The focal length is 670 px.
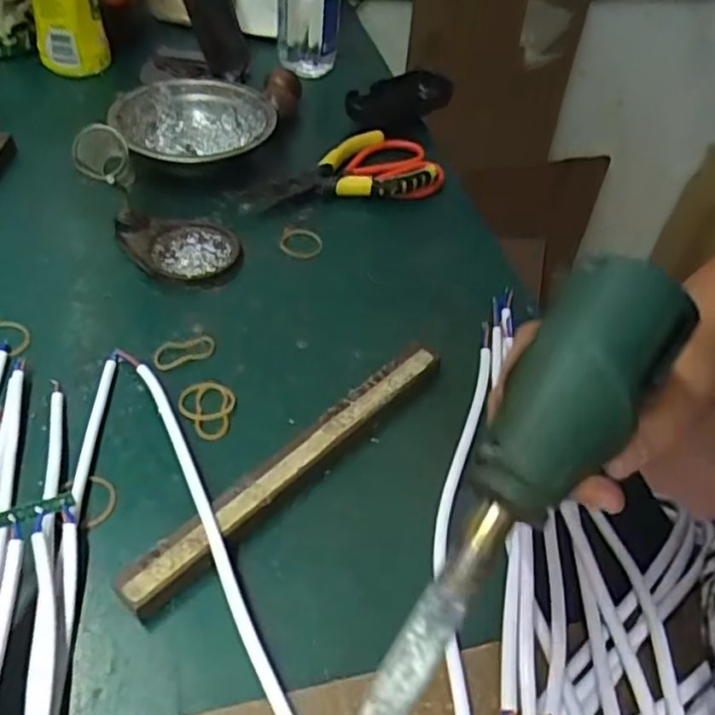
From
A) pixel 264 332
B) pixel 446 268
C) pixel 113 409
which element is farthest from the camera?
pixel 446 268

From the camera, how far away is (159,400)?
1.202ft

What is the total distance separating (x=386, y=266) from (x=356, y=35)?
0.883ft

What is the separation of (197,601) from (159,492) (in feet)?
0.20

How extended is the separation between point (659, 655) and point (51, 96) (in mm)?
669

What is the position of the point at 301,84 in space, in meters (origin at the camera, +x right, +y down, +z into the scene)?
(-0.051, -0.247, 0.605)

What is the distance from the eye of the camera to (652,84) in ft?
2.67

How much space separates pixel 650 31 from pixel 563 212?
1.021ft

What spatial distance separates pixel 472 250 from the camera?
51.9 centimetres

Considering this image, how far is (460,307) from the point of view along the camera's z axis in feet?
1.56

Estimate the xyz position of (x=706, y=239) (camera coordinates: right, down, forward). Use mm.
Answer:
(605, -205, 1160)

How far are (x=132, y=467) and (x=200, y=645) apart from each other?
0.10 m

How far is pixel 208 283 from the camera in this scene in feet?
1.47

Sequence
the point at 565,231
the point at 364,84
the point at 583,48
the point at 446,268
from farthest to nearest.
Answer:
the point at 565,231
the point at 583,48
the point at 364,84
the point at 446,268

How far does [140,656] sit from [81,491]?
0.290 feet

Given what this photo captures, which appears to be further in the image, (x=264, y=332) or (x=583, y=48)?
(x=583, y=48)

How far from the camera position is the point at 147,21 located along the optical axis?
0.65 meters

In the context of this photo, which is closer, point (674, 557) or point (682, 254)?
point (674, 557)

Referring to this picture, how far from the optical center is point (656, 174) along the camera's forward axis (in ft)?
3.25

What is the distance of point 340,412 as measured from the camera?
1.212 ft

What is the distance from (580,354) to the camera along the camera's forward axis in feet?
0.66

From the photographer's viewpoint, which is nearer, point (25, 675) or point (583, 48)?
point (25, 675)

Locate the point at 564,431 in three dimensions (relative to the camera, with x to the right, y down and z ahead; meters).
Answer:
(0.060, 0.021, 0.194)
